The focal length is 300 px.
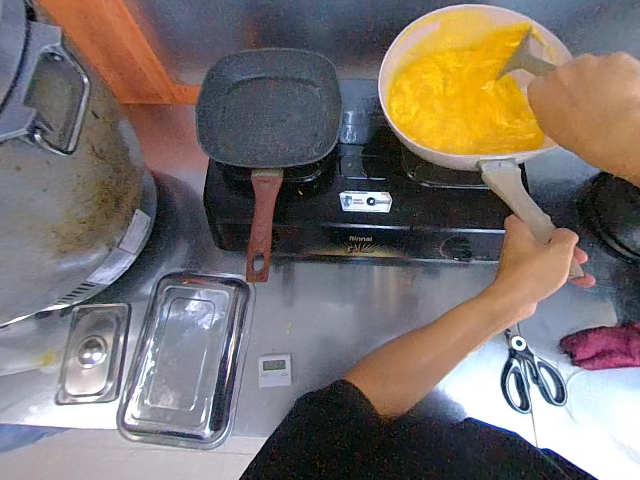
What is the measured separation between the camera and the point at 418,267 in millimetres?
642

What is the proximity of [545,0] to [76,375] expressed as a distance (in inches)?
47.89

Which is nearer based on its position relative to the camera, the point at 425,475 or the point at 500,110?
the point at 425,475

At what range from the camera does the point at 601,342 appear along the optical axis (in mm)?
533

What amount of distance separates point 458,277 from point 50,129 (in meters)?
0.676

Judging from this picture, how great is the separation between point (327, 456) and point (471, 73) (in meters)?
0.622

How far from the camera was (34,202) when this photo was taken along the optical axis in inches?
12.35

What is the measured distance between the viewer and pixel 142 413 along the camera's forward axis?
471mm

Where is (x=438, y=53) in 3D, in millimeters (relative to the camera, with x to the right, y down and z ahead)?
(214, -336, 540)

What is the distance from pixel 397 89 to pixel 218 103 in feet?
1.029

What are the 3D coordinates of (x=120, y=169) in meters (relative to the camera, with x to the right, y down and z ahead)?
(-0.283, -0.100, 0.425)

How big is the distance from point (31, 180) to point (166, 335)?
1.057ft

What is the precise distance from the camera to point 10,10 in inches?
10.82

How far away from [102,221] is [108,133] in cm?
12.1

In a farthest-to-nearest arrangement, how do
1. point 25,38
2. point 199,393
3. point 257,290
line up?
1. point 257,290
2. point 199,393
3. point 25,38

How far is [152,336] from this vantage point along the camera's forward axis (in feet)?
1.748

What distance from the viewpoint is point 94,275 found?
1.544ft

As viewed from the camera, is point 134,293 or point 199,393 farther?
point 134,293

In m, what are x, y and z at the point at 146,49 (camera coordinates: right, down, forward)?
(-0.396, -0.436, 0.684)

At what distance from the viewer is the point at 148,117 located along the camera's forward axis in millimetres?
769

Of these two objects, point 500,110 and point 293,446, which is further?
point 500,110

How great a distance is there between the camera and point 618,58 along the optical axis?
276 mm

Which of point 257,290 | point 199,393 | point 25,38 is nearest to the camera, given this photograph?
point 25,38
